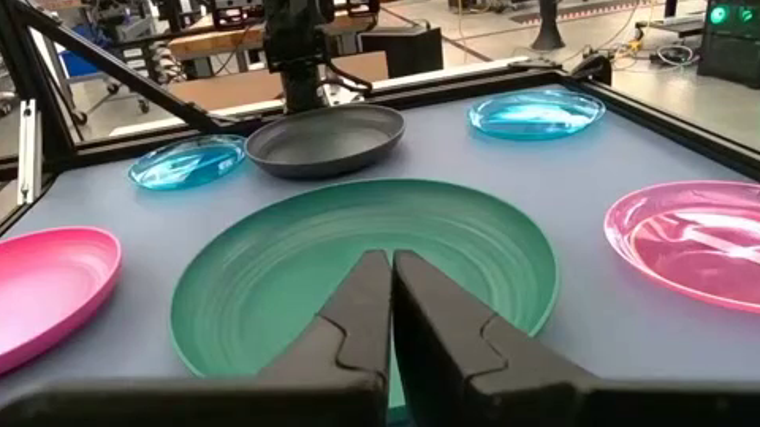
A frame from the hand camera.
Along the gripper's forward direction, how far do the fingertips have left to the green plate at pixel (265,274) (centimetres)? 25.7 cm.
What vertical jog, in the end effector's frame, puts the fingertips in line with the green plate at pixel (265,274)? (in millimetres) Down: 140 mm.
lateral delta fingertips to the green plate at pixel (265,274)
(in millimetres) Left: 67 mm.
